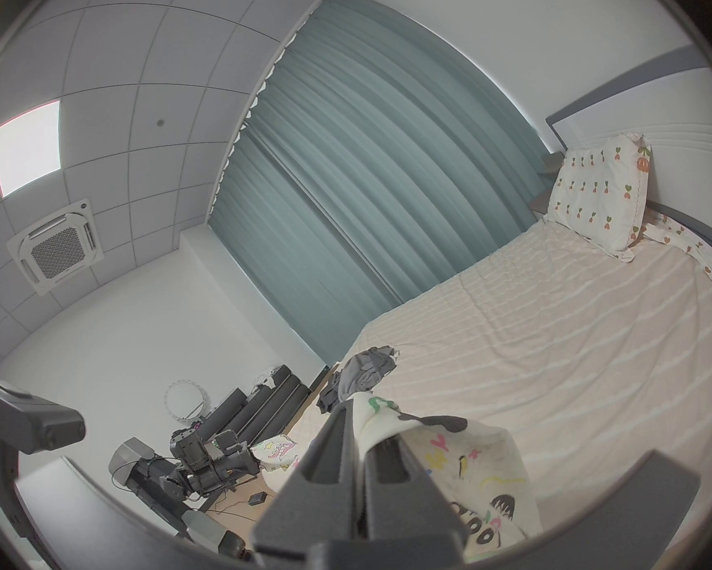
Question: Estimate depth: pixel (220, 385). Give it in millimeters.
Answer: 2239 millimeters

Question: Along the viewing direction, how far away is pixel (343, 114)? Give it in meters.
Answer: 1.446 meters

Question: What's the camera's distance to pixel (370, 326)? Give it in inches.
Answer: 72.0 inches

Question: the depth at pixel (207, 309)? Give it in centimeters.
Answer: 259.6 centimeters

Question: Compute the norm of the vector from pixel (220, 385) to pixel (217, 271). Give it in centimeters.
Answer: 151.4 centimeters

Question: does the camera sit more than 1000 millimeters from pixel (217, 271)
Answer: Yes

